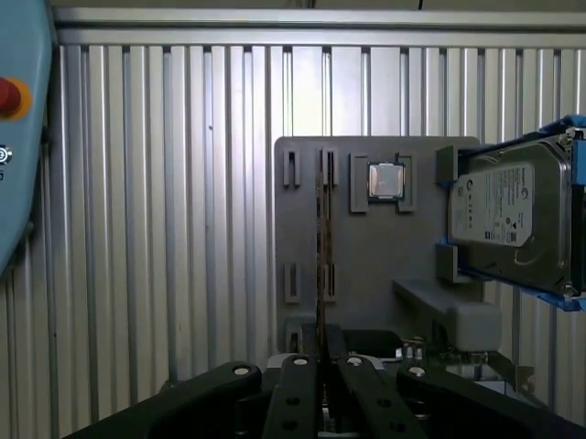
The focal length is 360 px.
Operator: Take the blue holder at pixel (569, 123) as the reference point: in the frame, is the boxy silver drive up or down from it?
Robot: down
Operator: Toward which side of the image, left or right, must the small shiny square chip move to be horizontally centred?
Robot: left
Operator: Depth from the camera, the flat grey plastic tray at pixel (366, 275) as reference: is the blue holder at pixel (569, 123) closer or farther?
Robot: closer
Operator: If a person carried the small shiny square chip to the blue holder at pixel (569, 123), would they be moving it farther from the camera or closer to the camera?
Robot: closer
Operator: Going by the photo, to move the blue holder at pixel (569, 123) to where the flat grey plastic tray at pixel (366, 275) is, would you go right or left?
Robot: left
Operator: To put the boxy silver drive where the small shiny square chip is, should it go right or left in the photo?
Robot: left
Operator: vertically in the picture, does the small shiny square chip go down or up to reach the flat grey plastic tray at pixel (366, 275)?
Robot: down
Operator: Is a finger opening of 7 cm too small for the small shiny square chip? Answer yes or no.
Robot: no
